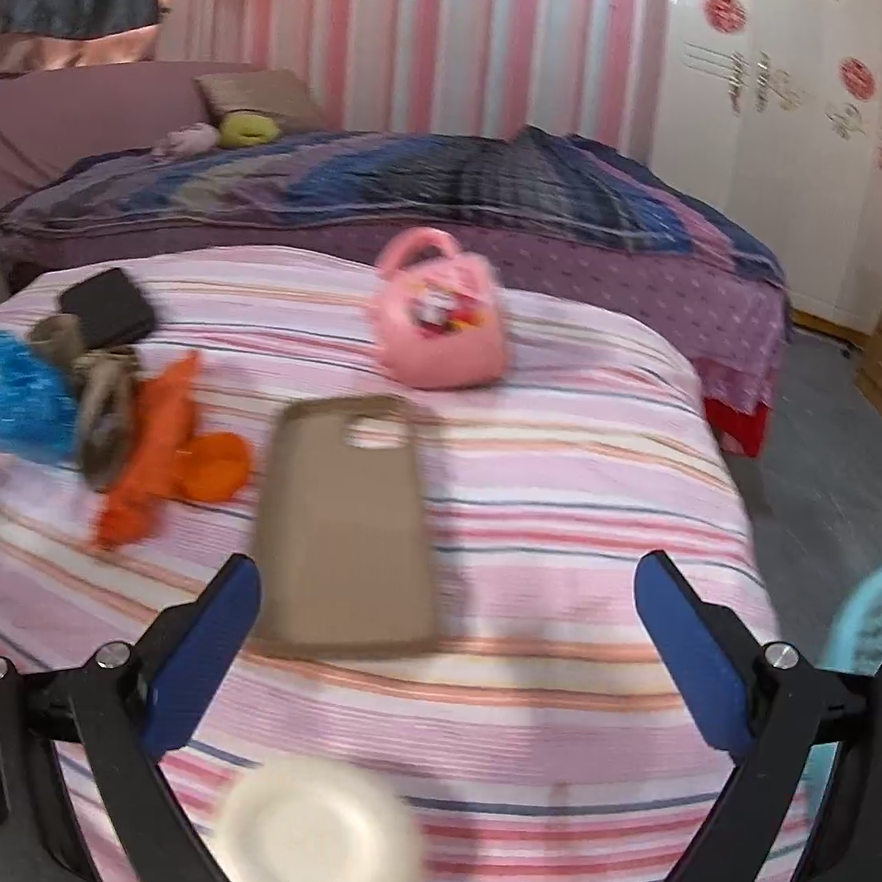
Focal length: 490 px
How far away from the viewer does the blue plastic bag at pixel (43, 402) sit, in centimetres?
roughly 19.2 centimetres
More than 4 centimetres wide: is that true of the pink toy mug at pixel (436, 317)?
yes
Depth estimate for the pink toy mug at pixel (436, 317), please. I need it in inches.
roughly 9.8 inches
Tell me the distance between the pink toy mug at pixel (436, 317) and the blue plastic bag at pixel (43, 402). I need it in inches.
roughly 8.7 inches
